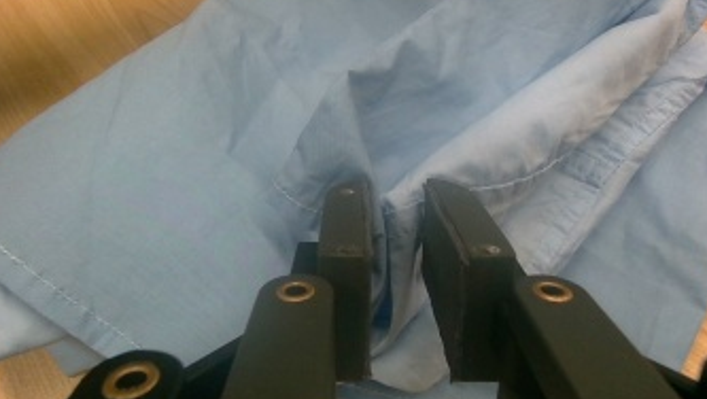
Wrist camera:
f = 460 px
[request] Pick the farther one: the surface at (612,368) or the surface at (451,49).
[reply] the surface at (451,49)
[request] What's the 3D distance the surface at (612,368) to the surface at (623,217)?
[reply] ~11.2 cm
[request] Given the surface at (695,257) and the surface at (640,194), return the one farther from the camera.
[reply] the surface at (640,194)
